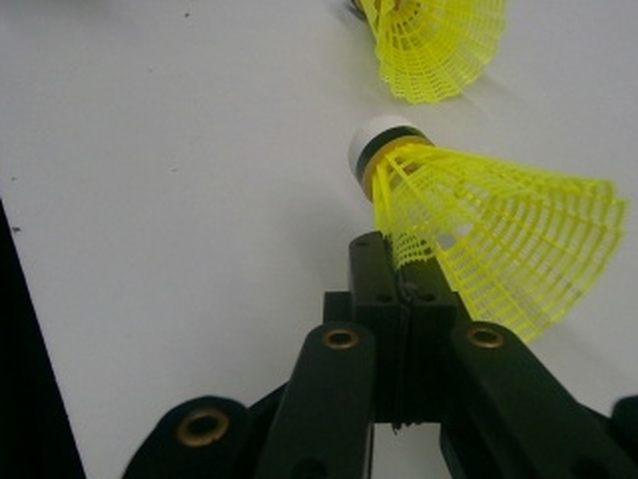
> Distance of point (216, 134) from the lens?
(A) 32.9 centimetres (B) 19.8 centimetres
B
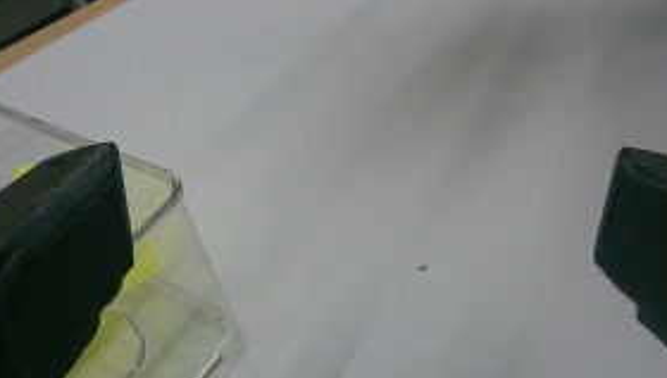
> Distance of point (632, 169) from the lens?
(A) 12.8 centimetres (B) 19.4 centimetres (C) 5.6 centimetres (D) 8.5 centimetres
D
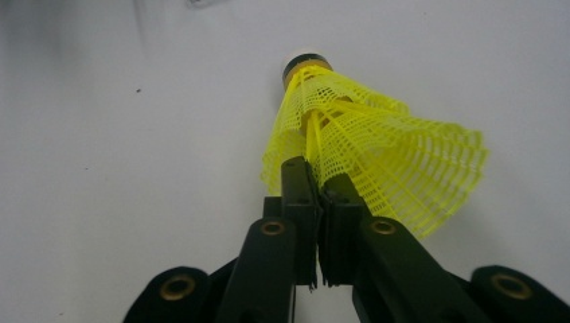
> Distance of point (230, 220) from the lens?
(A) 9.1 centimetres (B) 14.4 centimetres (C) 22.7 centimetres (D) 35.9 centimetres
B
